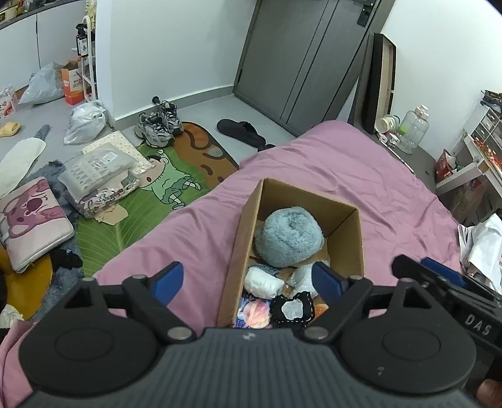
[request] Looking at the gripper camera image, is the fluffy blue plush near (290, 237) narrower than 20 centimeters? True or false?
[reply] true
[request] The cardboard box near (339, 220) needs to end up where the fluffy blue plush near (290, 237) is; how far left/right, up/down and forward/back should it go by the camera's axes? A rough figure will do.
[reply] left by 9 centimeters, then down by 2 centimeters, then back by 5 centimeters
